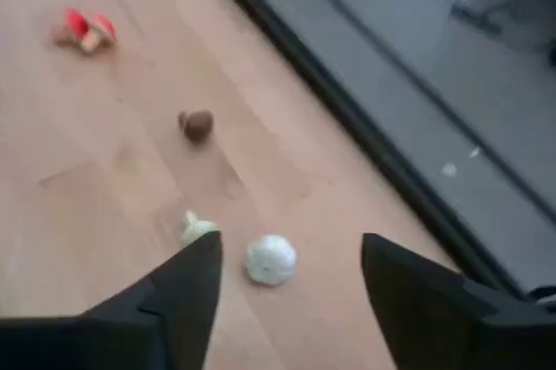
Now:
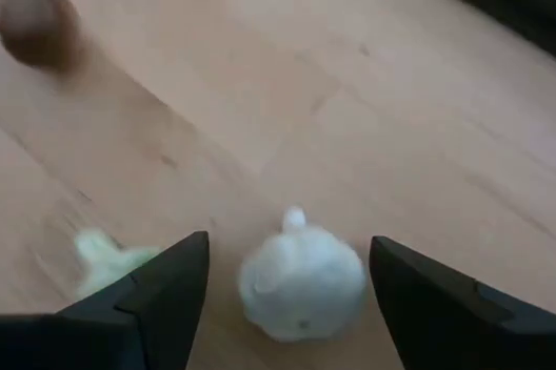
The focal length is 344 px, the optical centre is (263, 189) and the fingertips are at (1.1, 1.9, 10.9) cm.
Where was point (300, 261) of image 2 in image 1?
[272, 244]
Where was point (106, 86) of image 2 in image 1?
[213, 159]
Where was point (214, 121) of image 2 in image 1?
[255, 187]
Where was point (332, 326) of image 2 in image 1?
[277, 277]
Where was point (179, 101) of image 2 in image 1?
[243, 174]
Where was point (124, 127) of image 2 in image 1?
[215, 177]
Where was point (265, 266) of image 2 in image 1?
[259, 242]
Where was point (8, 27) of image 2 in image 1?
[191, 123]
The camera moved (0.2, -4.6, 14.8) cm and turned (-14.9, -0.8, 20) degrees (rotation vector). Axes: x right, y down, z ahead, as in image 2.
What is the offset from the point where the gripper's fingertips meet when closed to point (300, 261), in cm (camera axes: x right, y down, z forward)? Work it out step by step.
Match in image 1: (272, 244)
Lens distortion: small
With the camera's turn undone = (272, 244) rotated by (14.9, 0.8, -20) degrees = (279, 149)
Parallax in y = 149 - 261 = -112 px
Pixels from centre = 149 - 189 = -40 px
Depth = (focal length × move down - pixels from centre × move ahead) / parallax = (344 × (-4.6) - (-40) × 14.8) / (-112) = (-1582.4 - (-592)) / (-112) = -990.4 / (-112) = 8.8 cm
Right of the camera = (x - centre x) × depth / focal length = (300 - 263) × 8.8 / 344 = 0.9 cm
Down from the camera = (y - centre y) × depth / focal length = (261 - 189) × 8.8 / 344 = 1.8 cm
Offset = (right, down, depth) - fingertips = (0.9, 1.8, 8.8) - (1.1, 1.9, 10.9) = (-0.2, -0.1, -2.1) cm
Between the fingers? yes
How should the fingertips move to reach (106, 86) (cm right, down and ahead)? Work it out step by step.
Match in image 1: (213, 159)
Lens distortion: small
With the camera's turn undone = (213, 159) rotated by (14.9, 0.8, -20) degrees = (192, 86)
Parallax in x = 192 - 106 = 86 px
Pixels from centre = 192 - 263 = -71 px
Depth = (focal length × move right - pixels from centre × move ahead) / parallax = (344 × 0.2 - (-71) × 14.8) / 86 = (68.8 - (-1050.8)) / 86 = 1119.6 / 86 = 13.0 cm
Right of the camera = (x - centre x) × depth / focal length = (106 - 263) × 13.0 / 344 = -5.9 cm
Down from the camera = (y - centre y) × depth / focal length = (86 - 189) × 13.0 / 344 = -3.9 cm
Offset = (right, down, depth) - fingertips = (-5.9, -3.9, 13.0) - (1.1, 1.9, 10.9) = (-7.0, -5.8, 2.1) cm
Between the fingers? no
